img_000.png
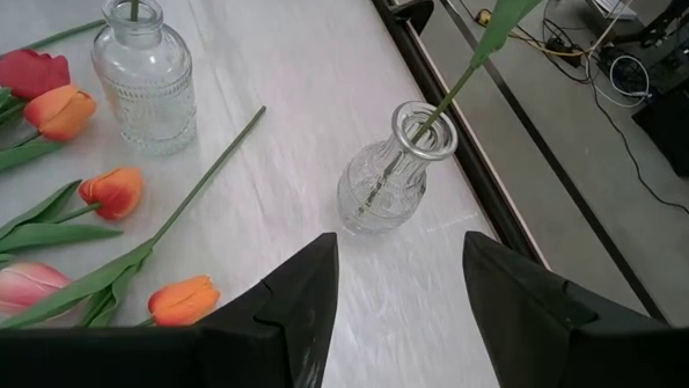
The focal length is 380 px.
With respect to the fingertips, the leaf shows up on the left side of the frame.
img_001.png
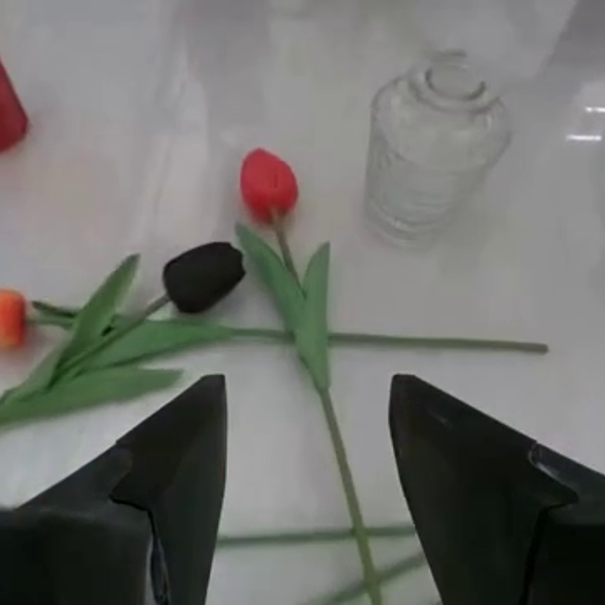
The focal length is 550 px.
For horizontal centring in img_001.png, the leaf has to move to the right.
